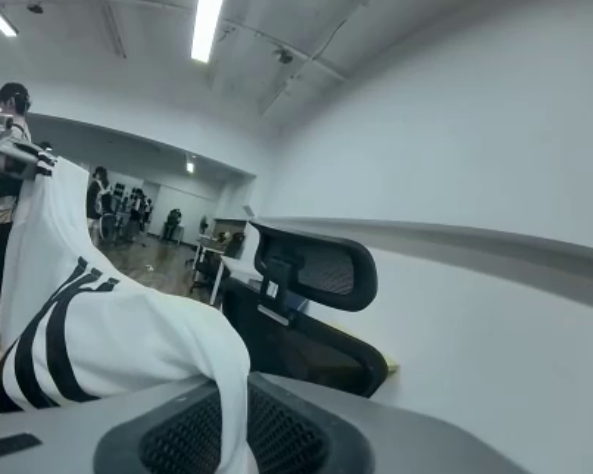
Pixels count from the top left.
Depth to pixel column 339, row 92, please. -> 2.36 metres.
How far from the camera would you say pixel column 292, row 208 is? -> 2.62 metres.
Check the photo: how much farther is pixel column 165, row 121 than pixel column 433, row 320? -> 1.94 metres.
